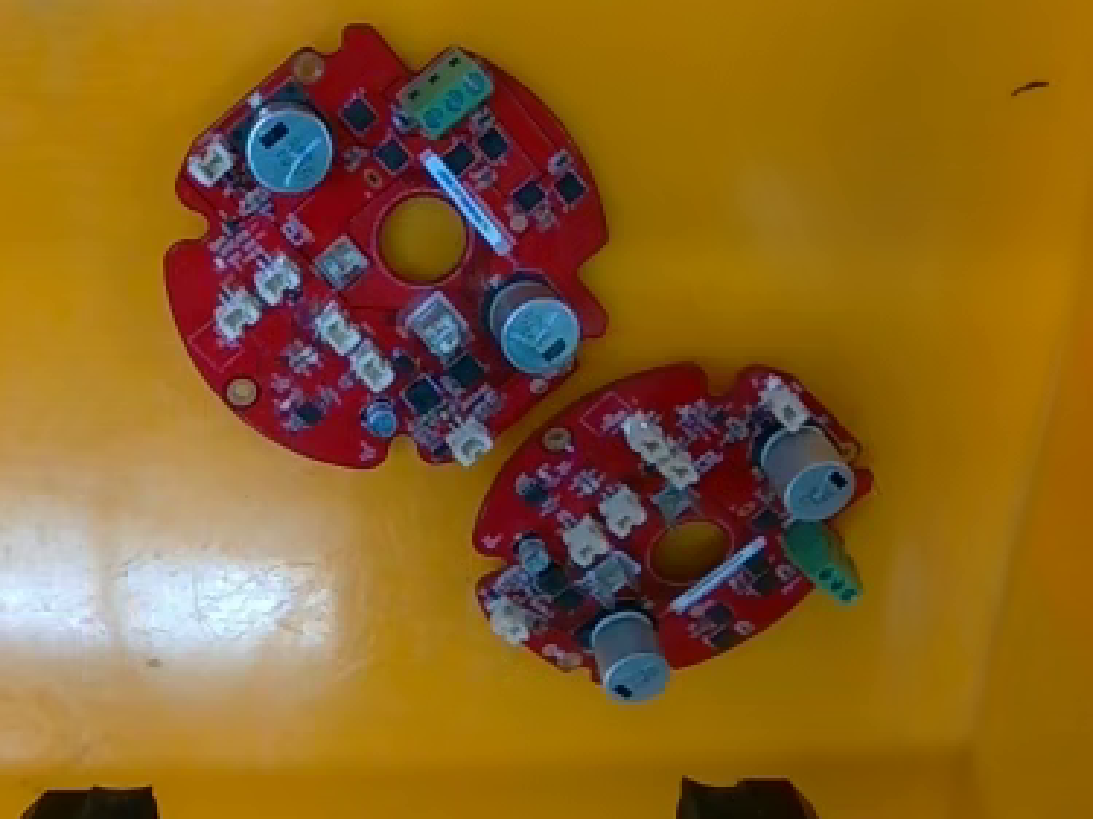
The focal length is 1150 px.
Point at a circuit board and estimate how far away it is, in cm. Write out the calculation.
Location: (295, 304)
Edges: (228, 400), (540, 106)
Size in the image = sqrt((540 - 228)^2 + (400 - 106)^2) = 429 px
Real size: about 9.0 cm
Depth = focal length * real size / size in the image = 1150 * 9.0 / 429 = 24.1 cm
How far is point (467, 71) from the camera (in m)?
0.224
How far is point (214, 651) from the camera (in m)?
0.286
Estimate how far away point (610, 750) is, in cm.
30.3
